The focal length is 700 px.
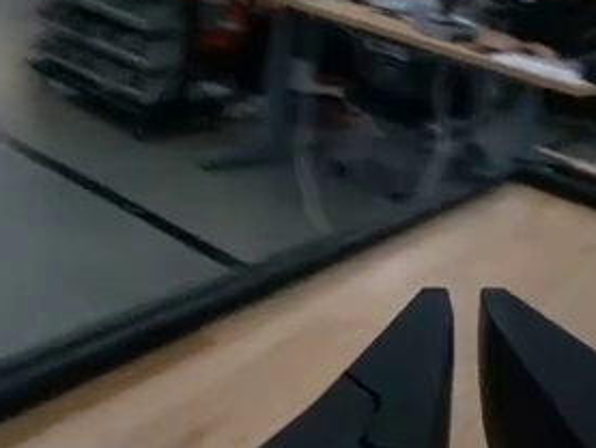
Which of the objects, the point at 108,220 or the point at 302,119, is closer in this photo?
the point at 108,220

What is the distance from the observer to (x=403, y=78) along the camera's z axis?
8.151 ft

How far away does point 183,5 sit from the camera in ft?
10.134

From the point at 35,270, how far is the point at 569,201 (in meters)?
1.604

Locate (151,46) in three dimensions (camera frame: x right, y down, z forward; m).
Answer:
(-0.601, -0.749, 3.050)

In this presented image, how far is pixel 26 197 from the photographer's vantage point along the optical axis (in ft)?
7.867

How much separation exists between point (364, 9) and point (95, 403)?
2260 mm

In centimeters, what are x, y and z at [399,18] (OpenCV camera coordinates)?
(35.1, -71.0, 236.7)

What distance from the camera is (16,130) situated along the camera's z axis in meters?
2.865

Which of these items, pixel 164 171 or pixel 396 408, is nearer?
pixel 396 408

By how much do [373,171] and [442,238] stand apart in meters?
2.323

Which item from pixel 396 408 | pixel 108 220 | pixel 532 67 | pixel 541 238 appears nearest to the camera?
pixel 396 408

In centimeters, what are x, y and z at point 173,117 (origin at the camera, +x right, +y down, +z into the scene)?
(-54.4, -48.0, 324.6)

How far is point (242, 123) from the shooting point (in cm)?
338.2

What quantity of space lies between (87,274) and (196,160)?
3.116 ft

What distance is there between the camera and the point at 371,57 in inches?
99.87

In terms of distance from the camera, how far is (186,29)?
3.135 metres

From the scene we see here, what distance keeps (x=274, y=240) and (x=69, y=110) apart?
135.5cm

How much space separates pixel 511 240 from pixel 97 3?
2.849m

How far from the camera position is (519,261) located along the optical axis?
0.588 meters

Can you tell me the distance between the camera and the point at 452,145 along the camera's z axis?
2.453 m

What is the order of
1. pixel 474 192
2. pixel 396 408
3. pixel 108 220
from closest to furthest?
pixel 396 408
pixel 474 192
pixel 108 220

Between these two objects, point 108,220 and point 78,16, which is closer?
point 108,220
